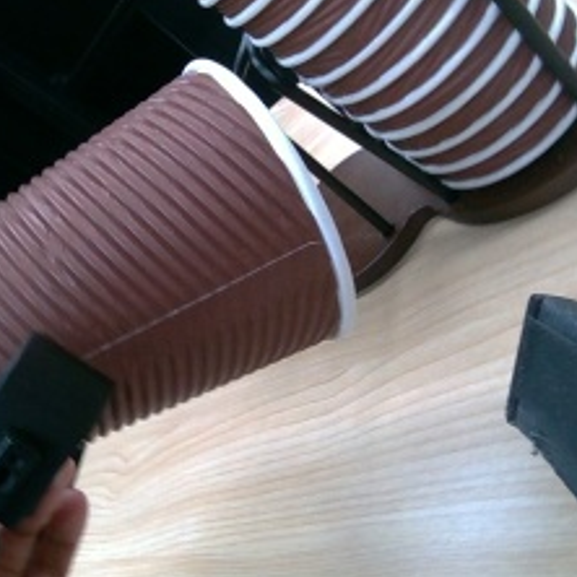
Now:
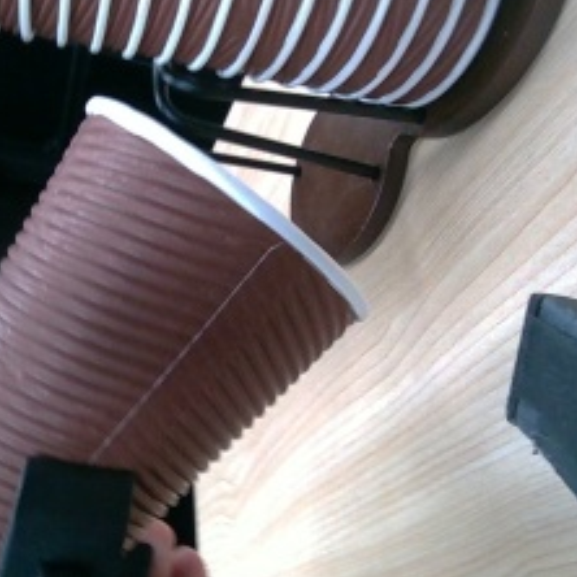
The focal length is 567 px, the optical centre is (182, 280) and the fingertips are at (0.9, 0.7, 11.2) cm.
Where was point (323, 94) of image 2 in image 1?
[380, 139]
